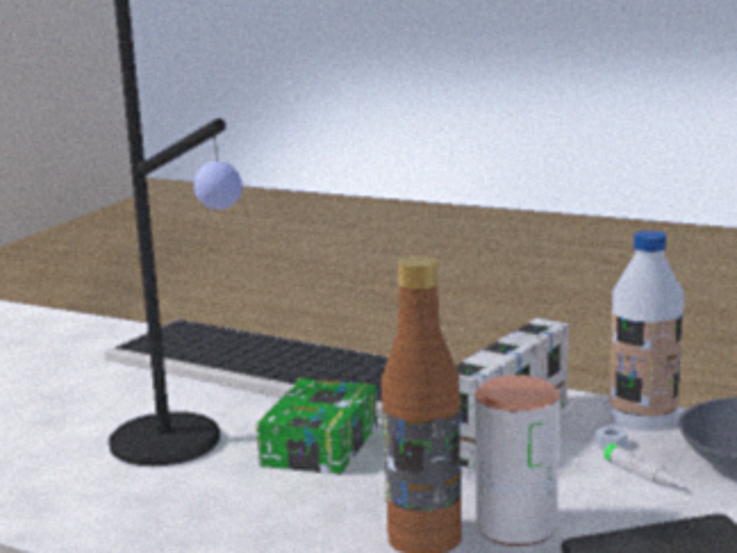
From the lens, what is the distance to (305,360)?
1313mm

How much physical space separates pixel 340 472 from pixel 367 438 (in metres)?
0.079

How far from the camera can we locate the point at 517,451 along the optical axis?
2.970 feet

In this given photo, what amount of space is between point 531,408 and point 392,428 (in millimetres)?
106

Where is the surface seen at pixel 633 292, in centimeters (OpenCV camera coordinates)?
(24.7, 1.6, 110.7)

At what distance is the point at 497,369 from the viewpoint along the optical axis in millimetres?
1067

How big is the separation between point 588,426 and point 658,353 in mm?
101

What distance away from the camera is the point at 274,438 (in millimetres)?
1077

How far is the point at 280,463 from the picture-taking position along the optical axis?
108.2 cm

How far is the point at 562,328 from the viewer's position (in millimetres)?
1168

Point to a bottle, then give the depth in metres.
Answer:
[647, 340], 1.109 metres

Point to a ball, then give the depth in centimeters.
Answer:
[217, 185], 97.3 centimeters

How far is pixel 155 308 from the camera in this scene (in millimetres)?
1105

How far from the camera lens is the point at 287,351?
4.403 ft

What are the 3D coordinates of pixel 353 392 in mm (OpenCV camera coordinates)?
(-14, 113, 1138)

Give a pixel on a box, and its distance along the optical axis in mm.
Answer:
[317, 426], 1063 mm
